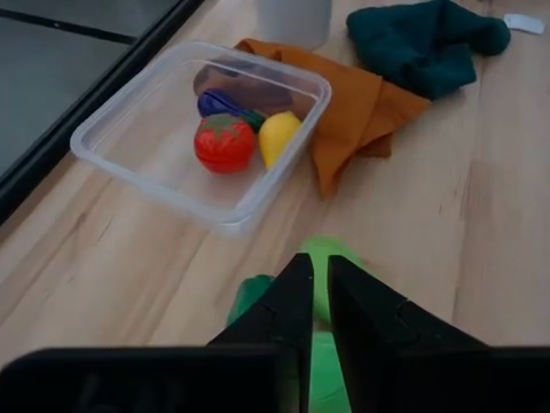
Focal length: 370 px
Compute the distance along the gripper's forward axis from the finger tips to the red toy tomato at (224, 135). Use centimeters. Roughly 22.6 cm ahead of the tips.
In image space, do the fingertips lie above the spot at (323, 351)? Yes.
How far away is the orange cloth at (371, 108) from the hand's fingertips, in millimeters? Looks like 258 mm.
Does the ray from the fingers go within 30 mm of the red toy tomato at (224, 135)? no
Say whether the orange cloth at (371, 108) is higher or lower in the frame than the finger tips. The orange cloth at (371, 108) is higher in the frame.
